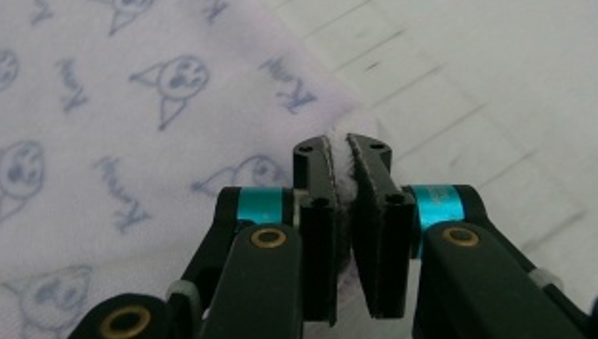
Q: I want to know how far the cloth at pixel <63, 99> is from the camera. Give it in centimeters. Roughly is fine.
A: Roughly 16 centimeters.
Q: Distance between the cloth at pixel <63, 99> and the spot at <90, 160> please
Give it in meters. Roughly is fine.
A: Straight line: 0.04 meters.
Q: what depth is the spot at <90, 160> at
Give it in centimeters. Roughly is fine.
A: It's about 14 centimeters away.
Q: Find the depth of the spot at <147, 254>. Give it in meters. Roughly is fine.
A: Depth: 0.11 meters.
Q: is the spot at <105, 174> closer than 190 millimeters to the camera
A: yes
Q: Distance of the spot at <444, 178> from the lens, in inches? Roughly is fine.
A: It's about 5 inches away.
